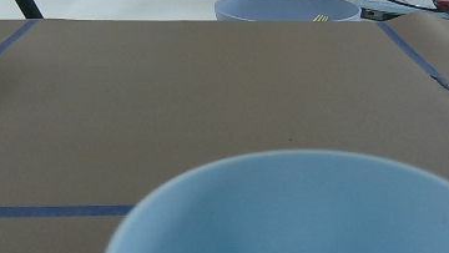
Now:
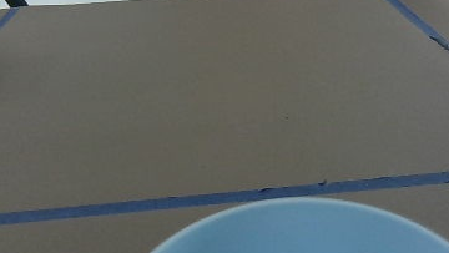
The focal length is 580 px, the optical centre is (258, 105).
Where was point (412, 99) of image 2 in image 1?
[411, 131]
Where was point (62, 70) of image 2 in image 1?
[78, 80]
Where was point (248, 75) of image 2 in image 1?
[256, 98]
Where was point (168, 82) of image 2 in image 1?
[179, 99]
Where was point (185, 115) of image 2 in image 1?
[193, 130]
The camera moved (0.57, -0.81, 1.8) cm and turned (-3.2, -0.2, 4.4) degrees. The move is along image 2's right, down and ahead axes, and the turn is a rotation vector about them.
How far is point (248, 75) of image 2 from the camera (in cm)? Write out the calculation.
Same point in image 1: (256, 98)
Lens distortion: small
Without the rotation = (256, 98) rotated by (3.2, 0.2, -4.4) degrees = (256, 66)
Disparity in y = 66 - 75 = -9 px, too small to triangulate
Depth: about 43.7 cm
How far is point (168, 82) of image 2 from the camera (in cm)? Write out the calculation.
Same point in image 1: (179, 99)
Lens distortion: small
Without the rotation = (179, 99) rotated by (3.2, 0.2, -4.4) degrees = (179, 73)
Disparity in x = 179 - 168 = 11 px
Pixels from centre = 179 - 258 = -79 px
Depth = (focal length * move right - pixels from centre * move ahead) / disparity = (580 * 0.57 - (-79) * 1.8) / 11 = (330.6 - (-142.2)) / 11 = 472.8 / 11 = 43.0 cm
